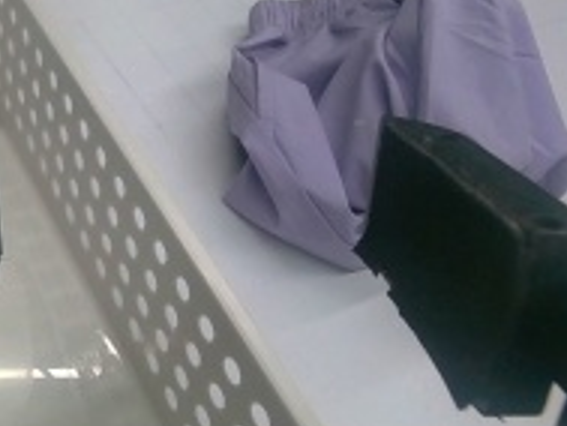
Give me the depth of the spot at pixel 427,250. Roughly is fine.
Its depth is about 10 centimetres.
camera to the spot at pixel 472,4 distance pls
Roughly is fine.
Somewhere near 32 centimetres.
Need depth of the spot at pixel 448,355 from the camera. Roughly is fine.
Somewhere near 10 centimetres.
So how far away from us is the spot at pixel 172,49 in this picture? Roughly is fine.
39 centimetres.
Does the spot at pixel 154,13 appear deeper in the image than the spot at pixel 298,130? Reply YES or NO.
YES
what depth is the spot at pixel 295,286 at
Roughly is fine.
The camera is 30 centimetres from the spot at pixel 295,286.
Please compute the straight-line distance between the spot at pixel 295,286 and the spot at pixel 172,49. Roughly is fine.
Just about 18 centimetres.
